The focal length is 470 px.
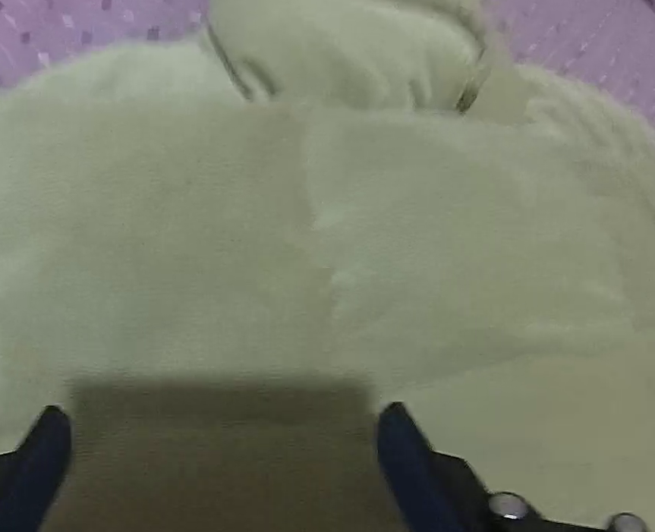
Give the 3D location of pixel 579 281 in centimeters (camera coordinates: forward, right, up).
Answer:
(16.0, 9.7, -0.4)

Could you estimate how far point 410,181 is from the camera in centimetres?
15.9

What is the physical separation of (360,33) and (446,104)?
0.180 ft

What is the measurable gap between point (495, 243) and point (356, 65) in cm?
11.0

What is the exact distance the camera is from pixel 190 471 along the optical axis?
11.0 cm

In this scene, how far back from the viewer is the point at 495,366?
140 millimetres

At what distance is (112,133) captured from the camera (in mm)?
134

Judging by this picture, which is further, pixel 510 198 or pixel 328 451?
pixel 510 198

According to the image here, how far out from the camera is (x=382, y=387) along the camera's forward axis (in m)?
0.13

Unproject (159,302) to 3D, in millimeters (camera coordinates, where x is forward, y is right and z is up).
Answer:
(122, -46, -10)

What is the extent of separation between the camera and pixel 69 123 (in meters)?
0.13

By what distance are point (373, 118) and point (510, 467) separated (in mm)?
127

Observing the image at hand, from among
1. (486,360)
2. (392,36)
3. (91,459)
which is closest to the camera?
(91,459)

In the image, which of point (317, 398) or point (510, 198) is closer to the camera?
point (317, 398)

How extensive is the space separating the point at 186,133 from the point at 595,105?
317mm

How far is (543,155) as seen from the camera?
0.612 ft

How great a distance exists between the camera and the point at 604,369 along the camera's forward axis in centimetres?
15.0

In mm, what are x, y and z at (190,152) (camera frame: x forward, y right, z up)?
(140, -41, 36)

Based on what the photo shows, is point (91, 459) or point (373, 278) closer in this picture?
point (91, 459)

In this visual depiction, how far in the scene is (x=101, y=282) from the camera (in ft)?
0.39

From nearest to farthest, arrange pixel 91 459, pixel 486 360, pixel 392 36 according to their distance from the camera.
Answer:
1. pixel 91 459
2. pixel 486 360
3. pixel 392 36

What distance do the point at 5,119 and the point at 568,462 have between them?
22.4 centimetres
